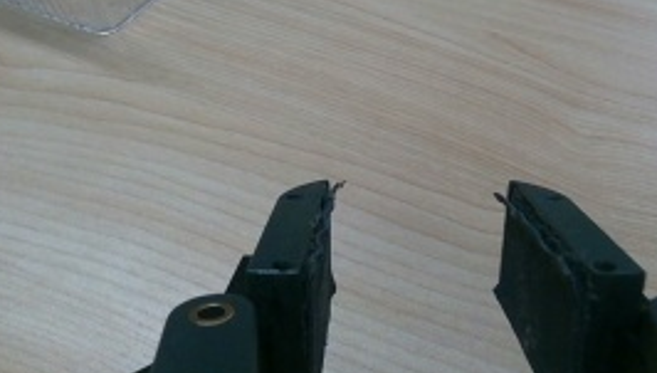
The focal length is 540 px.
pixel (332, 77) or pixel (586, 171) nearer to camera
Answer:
pixel (586, 171)
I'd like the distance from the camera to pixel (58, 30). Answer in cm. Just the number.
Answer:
25.5
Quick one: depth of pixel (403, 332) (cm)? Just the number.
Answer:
16.2
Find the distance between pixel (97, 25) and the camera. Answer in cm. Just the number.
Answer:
24.9
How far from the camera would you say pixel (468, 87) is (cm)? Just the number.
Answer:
22.6
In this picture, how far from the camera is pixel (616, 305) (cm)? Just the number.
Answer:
6.9
